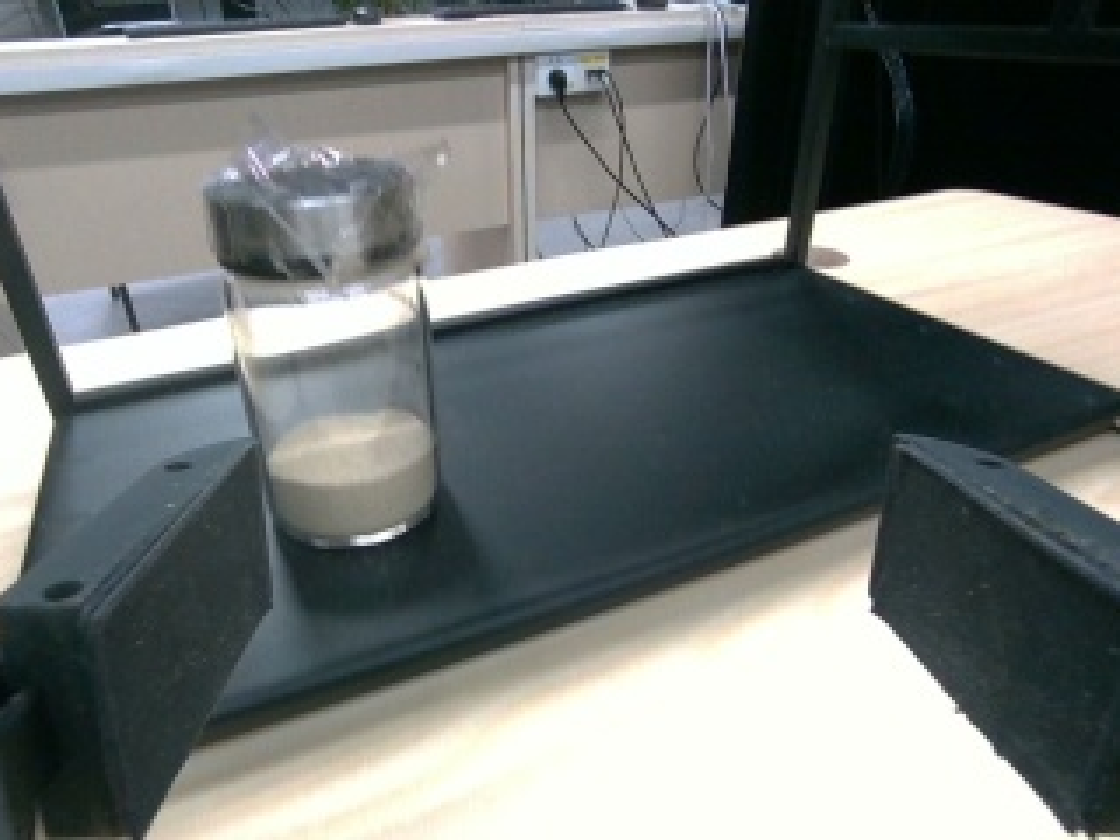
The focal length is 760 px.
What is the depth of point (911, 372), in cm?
32.4
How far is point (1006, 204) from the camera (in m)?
0.601
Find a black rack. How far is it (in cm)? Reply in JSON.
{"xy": [666, 446], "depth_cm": 28.1}
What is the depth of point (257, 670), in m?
0.193
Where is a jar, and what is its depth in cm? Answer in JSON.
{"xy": [316, 229], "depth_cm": 18.7}
